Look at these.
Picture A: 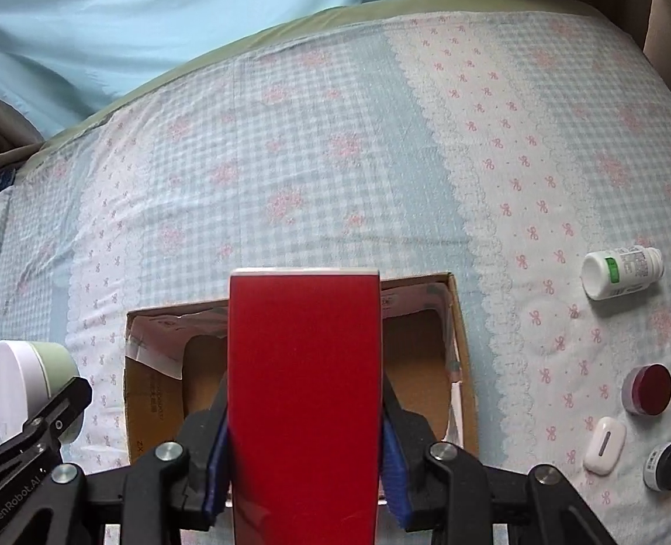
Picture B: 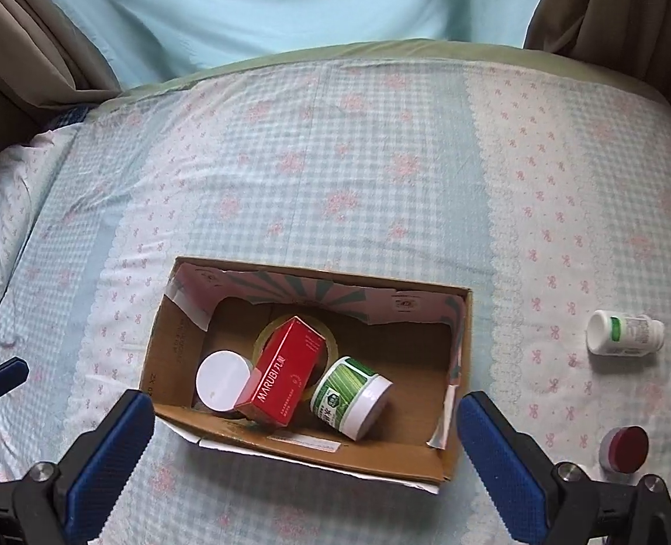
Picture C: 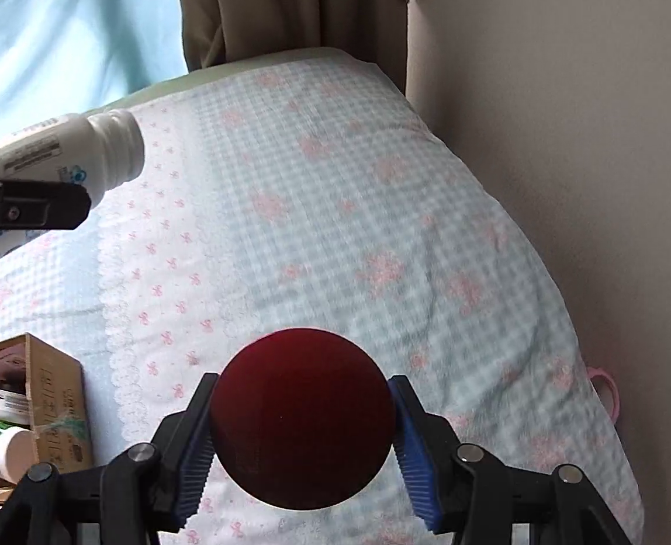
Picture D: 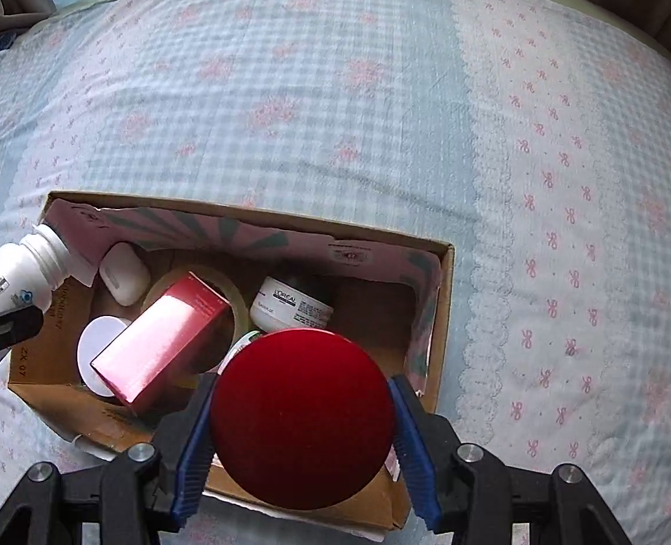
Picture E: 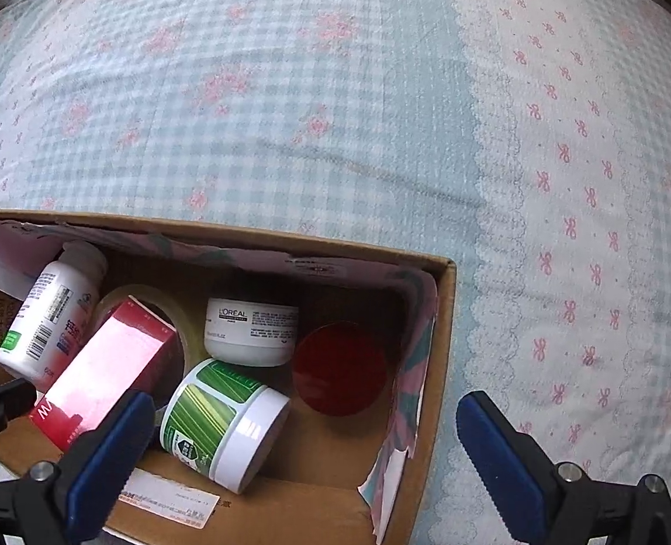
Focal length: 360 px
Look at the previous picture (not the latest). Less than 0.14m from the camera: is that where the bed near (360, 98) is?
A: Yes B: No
B
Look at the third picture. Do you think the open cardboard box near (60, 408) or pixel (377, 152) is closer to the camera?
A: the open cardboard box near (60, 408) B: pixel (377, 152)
A
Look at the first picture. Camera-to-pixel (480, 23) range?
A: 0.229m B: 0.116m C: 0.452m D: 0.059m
C
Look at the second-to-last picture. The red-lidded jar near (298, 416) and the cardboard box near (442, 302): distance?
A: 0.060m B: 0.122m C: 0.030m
B
